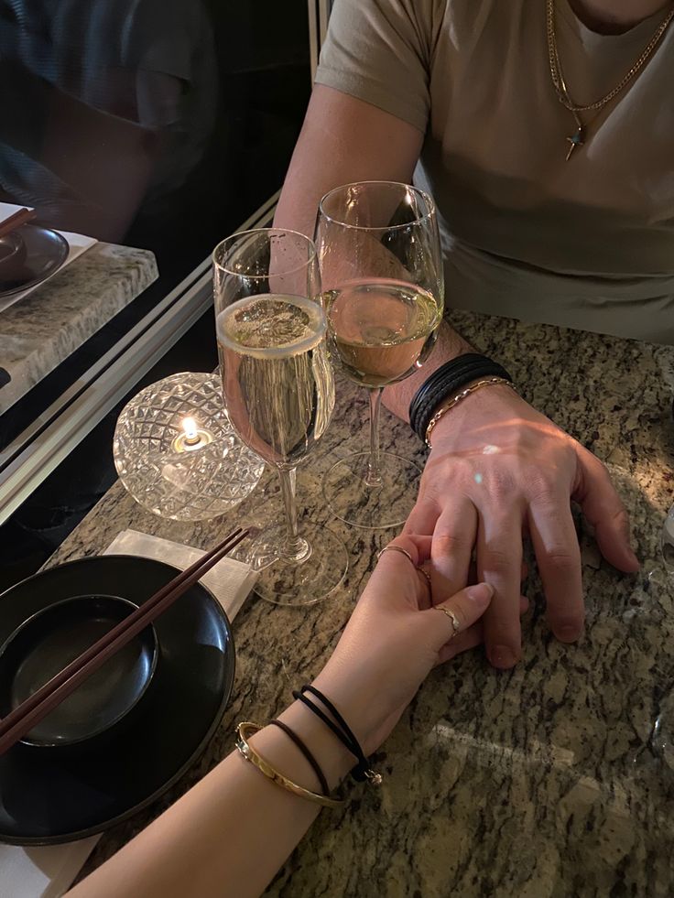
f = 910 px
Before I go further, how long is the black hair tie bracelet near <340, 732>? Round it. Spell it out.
Six centimetres
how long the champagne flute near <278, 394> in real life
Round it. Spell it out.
Nineteen centimetres
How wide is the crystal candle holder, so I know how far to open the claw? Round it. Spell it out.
Nine centimetres
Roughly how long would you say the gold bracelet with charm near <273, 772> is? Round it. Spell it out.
Five centimetres
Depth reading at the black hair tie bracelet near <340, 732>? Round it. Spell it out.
Forty-one centimetres
